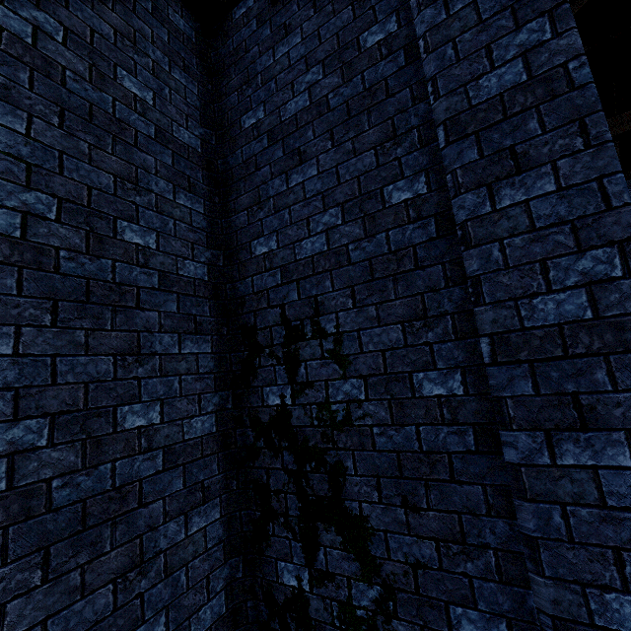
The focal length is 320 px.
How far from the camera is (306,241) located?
3.05 meters

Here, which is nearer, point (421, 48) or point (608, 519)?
point (608, 519)

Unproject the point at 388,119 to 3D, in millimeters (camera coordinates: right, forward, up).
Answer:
(630, 2707, 1679)

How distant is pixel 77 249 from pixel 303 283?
1804 millimetres

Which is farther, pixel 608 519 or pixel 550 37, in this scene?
pixel 550 37

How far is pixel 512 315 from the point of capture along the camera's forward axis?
186cm

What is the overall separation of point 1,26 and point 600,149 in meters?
3.98

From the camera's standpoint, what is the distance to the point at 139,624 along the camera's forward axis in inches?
88.8

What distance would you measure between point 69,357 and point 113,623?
182cm

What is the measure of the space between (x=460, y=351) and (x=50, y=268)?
295cm

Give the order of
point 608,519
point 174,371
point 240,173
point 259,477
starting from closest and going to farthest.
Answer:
point 608,519, point 174,371, point 259,477, point 240,173

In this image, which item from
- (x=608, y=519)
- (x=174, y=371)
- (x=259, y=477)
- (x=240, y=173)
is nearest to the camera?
(x=608, y=519)

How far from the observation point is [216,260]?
3.53 m

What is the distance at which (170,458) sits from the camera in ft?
8.77

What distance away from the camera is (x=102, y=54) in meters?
2.85

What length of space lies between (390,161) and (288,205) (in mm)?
1077

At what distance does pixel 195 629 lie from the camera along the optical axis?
2.59 m

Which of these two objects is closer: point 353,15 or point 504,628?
point 504,628

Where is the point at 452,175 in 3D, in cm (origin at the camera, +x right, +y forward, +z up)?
(92, 212, 95)

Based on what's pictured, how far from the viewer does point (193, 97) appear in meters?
3.75

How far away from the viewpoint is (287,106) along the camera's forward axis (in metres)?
3.34

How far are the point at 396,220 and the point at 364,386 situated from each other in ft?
4.58

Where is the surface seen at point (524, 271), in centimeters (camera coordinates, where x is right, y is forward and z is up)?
(122, 185, 26)
